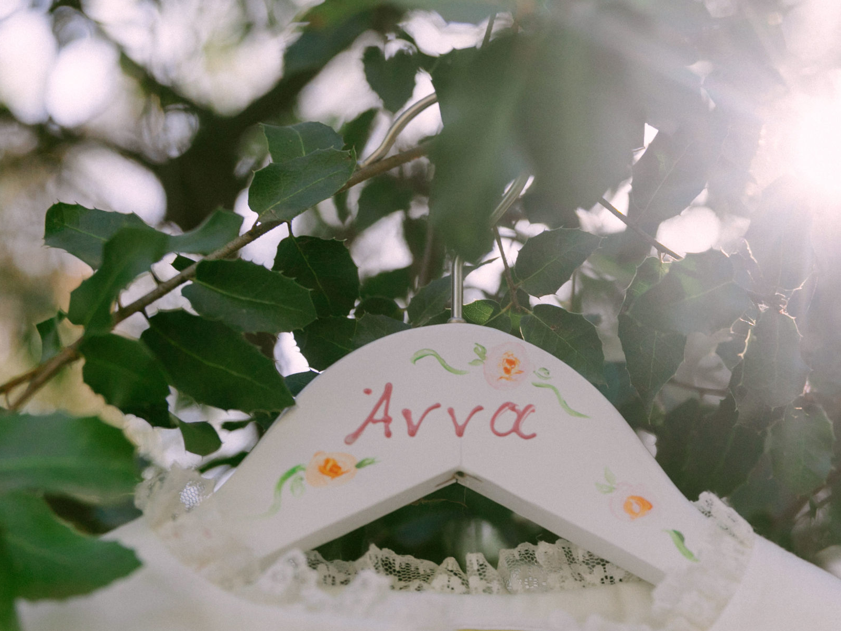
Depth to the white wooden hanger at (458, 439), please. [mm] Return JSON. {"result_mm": 367}
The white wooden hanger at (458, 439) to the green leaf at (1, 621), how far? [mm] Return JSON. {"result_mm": 175}
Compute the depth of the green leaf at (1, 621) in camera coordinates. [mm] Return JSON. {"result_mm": 236}
